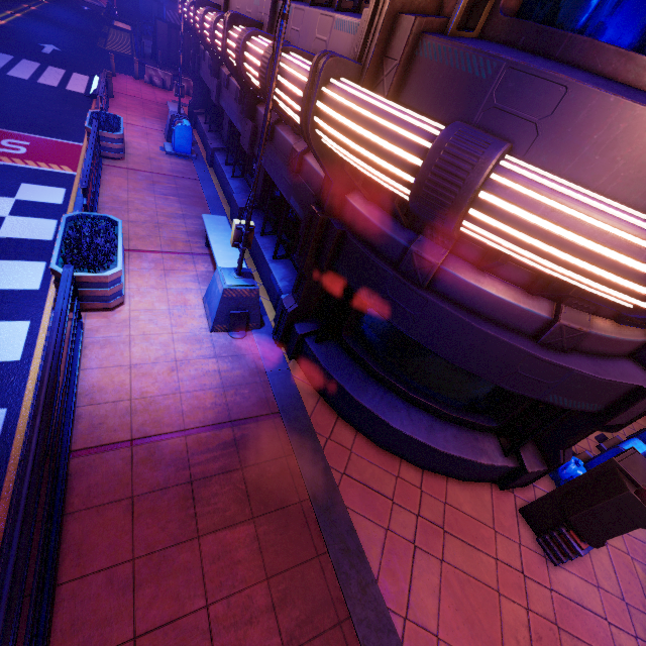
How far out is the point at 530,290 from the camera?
391 cm

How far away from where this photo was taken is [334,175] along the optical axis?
4.74m

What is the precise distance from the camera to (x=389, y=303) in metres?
4.57

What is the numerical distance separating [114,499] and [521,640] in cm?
563

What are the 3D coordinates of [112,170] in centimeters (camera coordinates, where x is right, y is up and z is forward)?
(-677, 492, 1039)

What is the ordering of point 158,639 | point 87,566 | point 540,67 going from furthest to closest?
point 87,566 → point 158,639 → point 540,67

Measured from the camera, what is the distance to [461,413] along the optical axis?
566 cm

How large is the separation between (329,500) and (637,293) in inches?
175

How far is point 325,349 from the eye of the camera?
621 centimetres

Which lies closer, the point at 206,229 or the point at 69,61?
the point at 206,229

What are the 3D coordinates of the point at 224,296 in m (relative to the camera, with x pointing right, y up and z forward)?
(-1.91, 0.52, 6.27)

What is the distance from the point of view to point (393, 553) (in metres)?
4.59

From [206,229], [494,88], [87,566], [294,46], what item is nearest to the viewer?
[494,88]

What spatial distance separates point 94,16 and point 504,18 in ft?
170

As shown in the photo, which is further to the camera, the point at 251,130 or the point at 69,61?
the point at 69,61

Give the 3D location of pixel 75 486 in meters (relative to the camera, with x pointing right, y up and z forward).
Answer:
(-3.09, -2.03, 4.02)

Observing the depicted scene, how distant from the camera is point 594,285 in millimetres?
2932

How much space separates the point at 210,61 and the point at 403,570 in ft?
49.9

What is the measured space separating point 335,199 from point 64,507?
5390mm

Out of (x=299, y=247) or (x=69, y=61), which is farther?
(x=69, y=61)

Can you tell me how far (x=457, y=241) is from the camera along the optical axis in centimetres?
408

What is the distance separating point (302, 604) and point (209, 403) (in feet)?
9.97

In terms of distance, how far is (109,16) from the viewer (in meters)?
38.2
